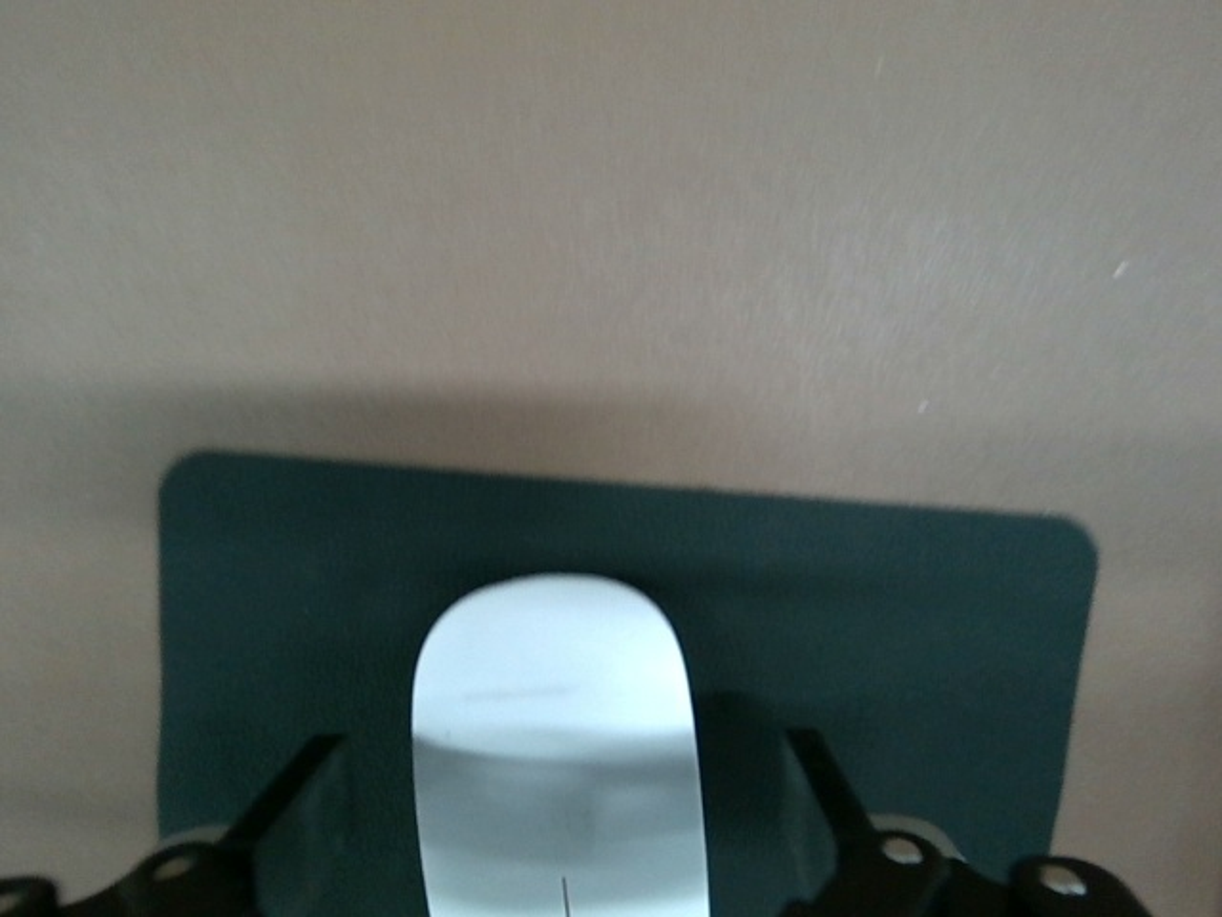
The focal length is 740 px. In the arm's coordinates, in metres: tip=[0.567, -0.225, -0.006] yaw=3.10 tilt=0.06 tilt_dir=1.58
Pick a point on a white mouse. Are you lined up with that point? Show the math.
White mouse: pixel (554, 725)
Spot straight below the gripper: (570, 746)
Error right in the picture ≈ -0.002 m
Error up in the picture ≈ 0.012 m
Picture right, in the arm's axes = (cos(yaw), sin(yaw)) = (cos(3.10), sin(3.10)) = (-0.999, 0.042)
Picture up, in the arm's axes = (-sin(yaw), cos(yaw)) = (-0.042, -0.999)
Move = error right * picture right + error up * picture up = -0.002 * (-0.999, 0.042) + 0.012 * (-0.042, -0.999) = (0.001, -0.012) m
Goal = tip + move = (0.567, -0.225) + (0.001, -0.012) = (0.568, -0.237) m
Distance to move = sqrt(0.001^2 + (-0.012)^2) = 0.012 m
Lined up (within 0.02 m)? 0.012 < 0.02, so yes
